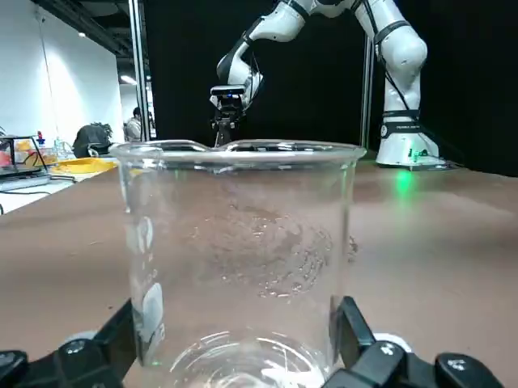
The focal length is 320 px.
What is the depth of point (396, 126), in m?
1.015
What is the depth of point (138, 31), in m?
1.477
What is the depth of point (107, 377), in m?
0.077
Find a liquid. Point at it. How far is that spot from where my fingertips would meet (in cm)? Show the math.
Where the fingertips would meet: pixel (243, 300), depth ≈ 15.6 cm
Liquid: pixel (248, 359), depth ≈ 13.4 cm
Ahead = object depth − fingertip depth = 13.4 − 15.6 = -2.2 cm
Right of the fingertips ≈ 0.3 cm
Down from the fingertips ≈ 1.8 cm
Straight-line distance = √(ahead² + right² + down²) = √((-2.2)² + 0.3² + 1.8²) = 2.9 cm
